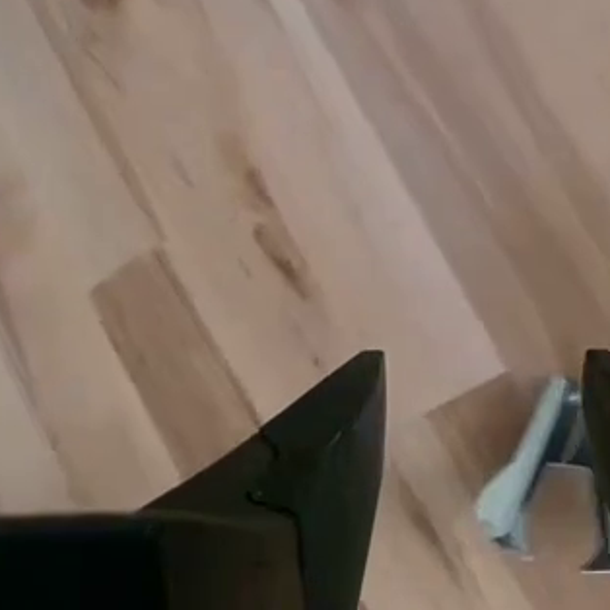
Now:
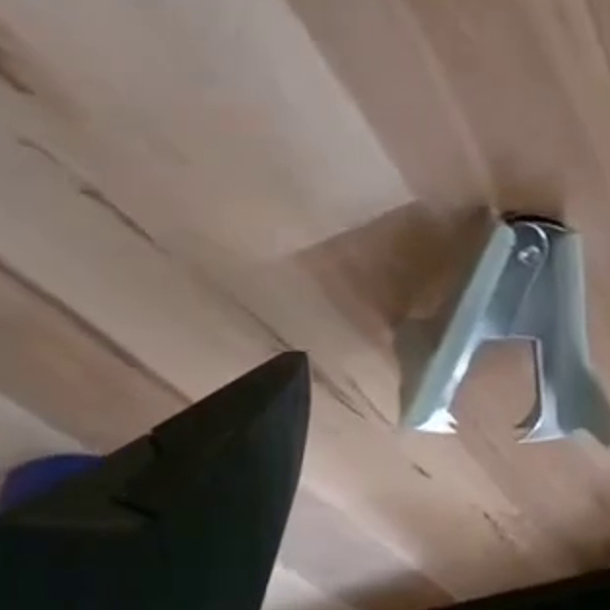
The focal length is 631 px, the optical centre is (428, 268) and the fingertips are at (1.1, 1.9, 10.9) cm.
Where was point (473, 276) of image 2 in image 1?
[536, 411]
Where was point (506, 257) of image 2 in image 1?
[559, 397]
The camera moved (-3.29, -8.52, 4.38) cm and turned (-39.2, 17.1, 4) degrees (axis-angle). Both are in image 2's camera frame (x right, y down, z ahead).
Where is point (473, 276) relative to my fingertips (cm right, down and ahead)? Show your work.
Match in image 1: (536, 411)
Lens distortion: small
With the camera's turn undone = (536, 411) rotated by (39.2, -17.1, -4) degrees = (333, -50)
Shift in y = -50 - 276 = -326 px
Pixels from centre = -50 - 268 = -318 px
Depth = (focal length * move down - pixels from centre * move ahead) / shift = (631 * (-8.52) - (-318) * 4.38) / (-326) = (-5376.12 - (-1392.84)) / (-326) = -3983.28 / (-326) = 12.2 cm
Right of the camera = (x - centre x) * depth / focal length = (473 - 428) * 12.2 / 631 = 0.9 cm
Down from the camera = (y - centre y) * depth / focal length = (276 - 268) * 12.2 / 631 = 0.2 cm
Offset = (right, down, depth) - fingertips = (0.9, 0.2, 12.2) - (1.1, 1.9, 10.9) = (-0.2, -1.7, 1.3) cm
Is that point where the fingertips would close? no
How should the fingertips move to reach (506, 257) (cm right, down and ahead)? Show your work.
Match in image 1: (559, 397)
Lens distortion: small
With the camera's turn undone = (559, 397) rotated by (39.2, -17.1, -4) degrees = (357, -68)
Shift in y = -68 - 257 = -325 px
Pixels from centre = -68 - 268 = -336 px
Depth = (focal length * move down - pixels from centre * move ahead) / shift = (631 * (-8.52) - (-336) * 4.38) / (-325) = (-5376.12 - (-1471.68)) / (-325) = -3904.44 / (-325) = 12.0 cm
Right of the camera = (x - centre x) * depth / focal length = (506 - 428) * 12.0 / 631 = 1.5 cm
Down from the camera = (y - centre y) * depth / focal length = (257 - 268) * 12.0 / 631 = -0.2 cm
Offset = (right, down, depth) - fingertips = (1.5, -0.2, 12.0) - (1.1, 1.9, 10.9) = (0.4, -2.1, 1.1) cm
Is that point where the fingertips would close? no
